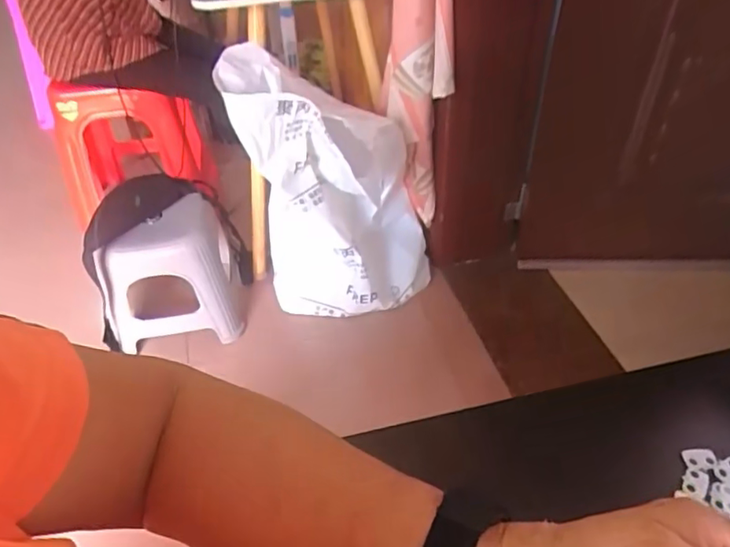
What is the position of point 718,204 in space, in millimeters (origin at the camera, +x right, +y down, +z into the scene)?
(889, -173, 1413)

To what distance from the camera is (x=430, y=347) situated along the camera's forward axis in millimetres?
1579

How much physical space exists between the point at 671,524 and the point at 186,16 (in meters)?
1.696

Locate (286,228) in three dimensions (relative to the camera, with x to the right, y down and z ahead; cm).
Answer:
(-18.8, -10.8, 134.7)

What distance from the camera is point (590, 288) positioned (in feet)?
5.330

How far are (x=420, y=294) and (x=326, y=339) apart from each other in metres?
0.295

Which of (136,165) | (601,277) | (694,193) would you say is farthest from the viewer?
(136,165)

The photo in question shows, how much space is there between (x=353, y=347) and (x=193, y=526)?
1241 mm

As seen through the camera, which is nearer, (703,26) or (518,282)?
(703,26)

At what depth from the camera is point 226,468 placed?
0.949 feet

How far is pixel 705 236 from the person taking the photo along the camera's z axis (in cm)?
147.4

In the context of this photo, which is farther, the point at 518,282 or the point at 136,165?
the point at 136,165

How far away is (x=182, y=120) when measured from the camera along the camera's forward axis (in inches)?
58.62

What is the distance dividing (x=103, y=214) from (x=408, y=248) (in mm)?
752

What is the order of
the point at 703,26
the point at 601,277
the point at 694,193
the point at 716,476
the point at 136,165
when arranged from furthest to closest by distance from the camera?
the point at 136,165 > the point at 601,277 > the point at 694,193 > the point at 703,26 > the point at 716,476

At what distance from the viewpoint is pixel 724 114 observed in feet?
4.085

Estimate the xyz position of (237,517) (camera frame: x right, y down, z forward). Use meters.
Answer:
(-0.065, 0.124, 0.286)

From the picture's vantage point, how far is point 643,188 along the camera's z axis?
4.609 ft

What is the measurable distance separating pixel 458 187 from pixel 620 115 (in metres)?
0.439

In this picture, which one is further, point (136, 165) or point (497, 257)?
point (136, 165)

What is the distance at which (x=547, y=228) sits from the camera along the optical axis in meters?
1.560

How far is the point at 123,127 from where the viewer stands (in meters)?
1.735

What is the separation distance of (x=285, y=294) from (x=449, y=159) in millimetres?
547
